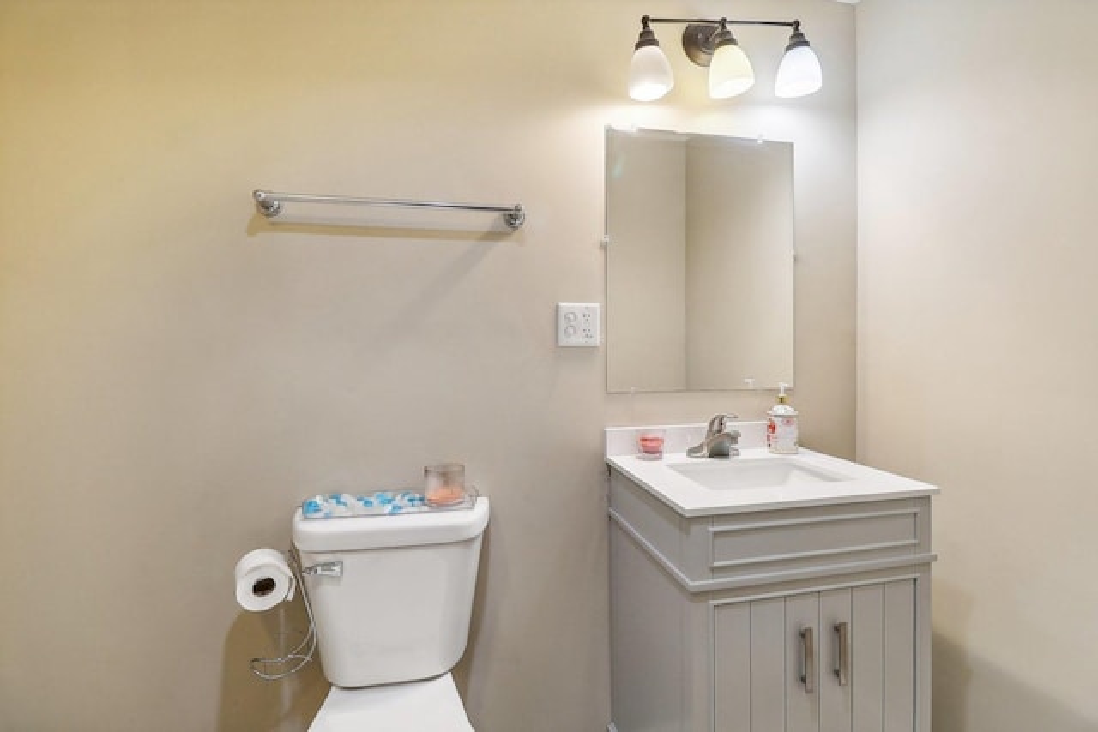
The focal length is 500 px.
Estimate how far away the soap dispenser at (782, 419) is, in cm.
141.5
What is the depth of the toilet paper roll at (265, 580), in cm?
108.8
